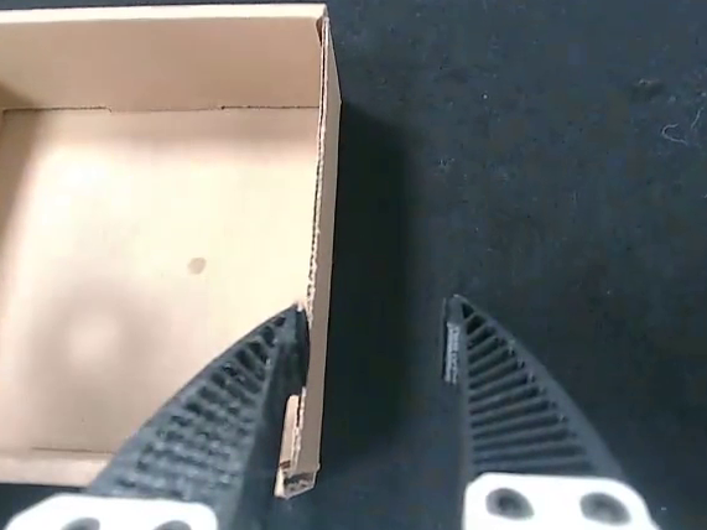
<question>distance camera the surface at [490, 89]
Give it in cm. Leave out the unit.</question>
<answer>22.5</answer>
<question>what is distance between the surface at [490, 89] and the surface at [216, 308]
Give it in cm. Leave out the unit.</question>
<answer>13.8</answer>
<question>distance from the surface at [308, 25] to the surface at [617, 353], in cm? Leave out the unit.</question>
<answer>14.9</answer>
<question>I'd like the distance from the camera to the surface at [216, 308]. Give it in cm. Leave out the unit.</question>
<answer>20.5</answer>
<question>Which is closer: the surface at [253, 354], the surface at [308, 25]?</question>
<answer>surface at [253, 354]</answer>
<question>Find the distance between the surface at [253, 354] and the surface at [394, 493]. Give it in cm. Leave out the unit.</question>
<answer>9.1</answer>
